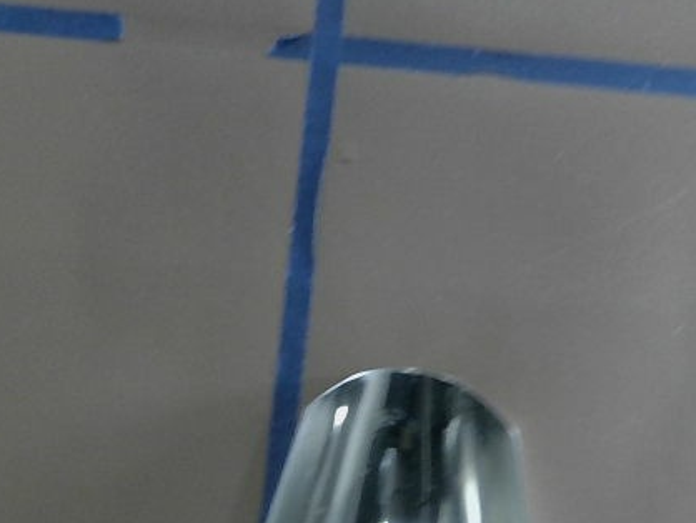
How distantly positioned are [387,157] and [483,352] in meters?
0.078

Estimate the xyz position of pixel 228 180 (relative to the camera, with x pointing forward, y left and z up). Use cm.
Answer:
(27.8, 4.2, 2.9)

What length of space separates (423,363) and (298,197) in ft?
0.245

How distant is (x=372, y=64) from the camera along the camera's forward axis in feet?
0.911

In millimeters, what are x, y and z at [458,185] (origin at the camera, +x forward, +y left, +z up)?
(275, -40, 27)

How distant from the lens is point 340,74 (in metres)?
0.278

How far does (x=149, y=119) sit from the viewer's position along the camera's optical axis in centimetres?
28.0

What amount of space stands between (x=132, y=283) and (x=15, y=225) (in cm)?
4.6

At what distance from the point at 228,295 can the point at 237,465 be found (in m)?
0.061

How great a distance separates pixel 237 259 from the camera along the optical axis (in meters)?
0.278

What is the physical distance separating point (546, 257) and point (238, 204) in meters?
0.112

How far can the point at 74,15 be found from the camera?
0.924 feet

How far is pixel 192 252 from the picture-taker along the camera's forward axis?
0.278m

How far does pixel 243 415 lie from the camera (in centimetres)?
27.6

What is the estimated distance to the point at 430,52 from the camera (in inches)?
10.90

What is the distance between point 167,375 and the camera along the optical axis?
27.8 centimetres

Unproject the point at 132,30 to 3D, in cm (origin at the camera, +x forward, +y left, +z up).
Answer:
(28.1, 7.6, 8.2)

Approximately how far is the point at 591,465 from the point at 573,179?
10.3 cm
